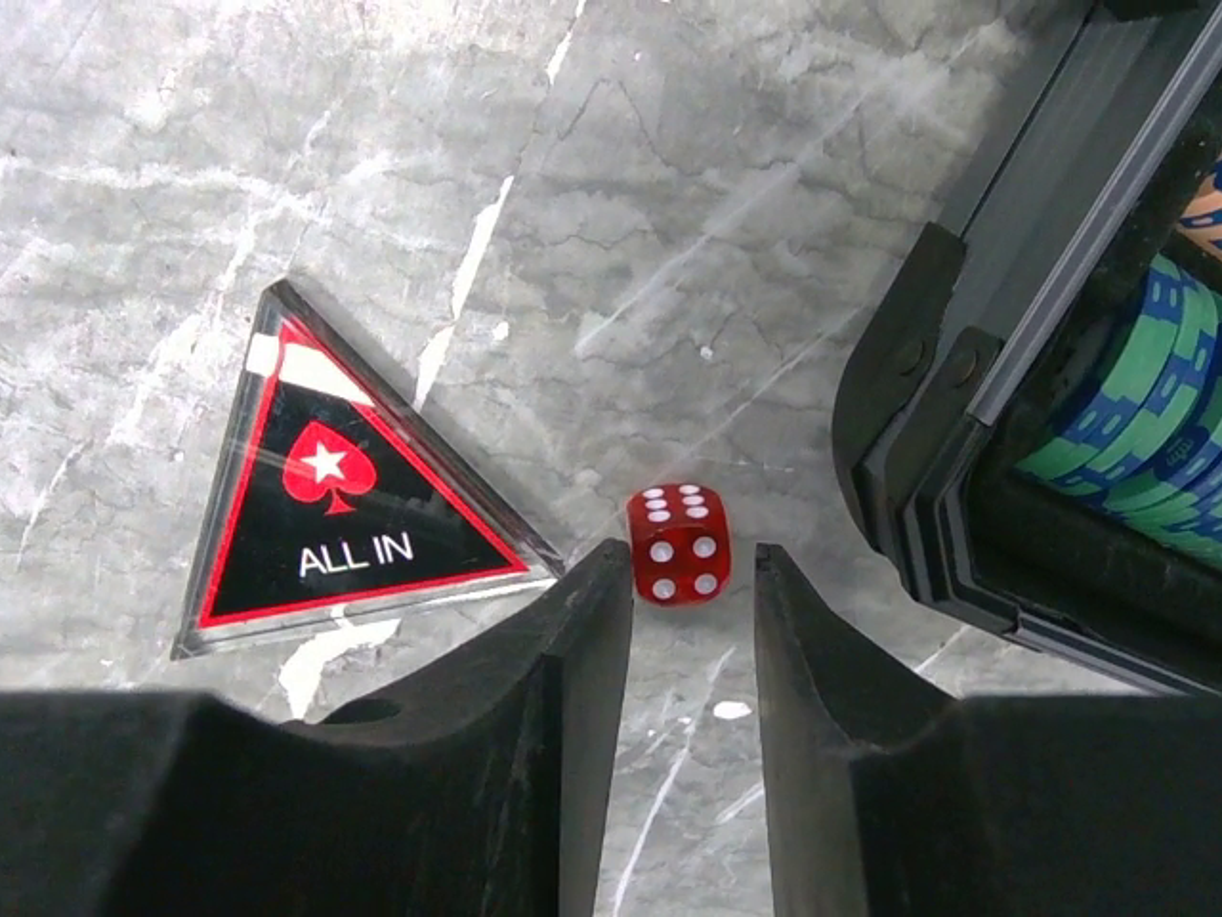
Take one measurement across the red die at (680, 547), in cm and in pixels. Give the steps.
Actual size ~ 2.2 cm
Edges: (674, 486), (687, 604)
Apparent size = sqrt((687 - 674)**2 + (604 - 486)**2) = 119 px
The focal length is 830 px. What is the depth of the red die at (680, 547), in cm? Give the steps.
Distance = focal length * actual size / apparent size = 830 * 2.2 / 119 = 15.3 cm
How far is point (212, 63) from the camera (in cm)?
12.1
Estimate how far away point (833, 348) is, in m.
0.156
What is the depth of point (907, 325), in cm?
13.2
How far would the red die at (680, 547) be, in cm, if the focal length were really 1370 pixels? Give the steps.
Distance = focal length * actual size / apparent size = 1370 * 2.2 / 119 = 25.3 cm
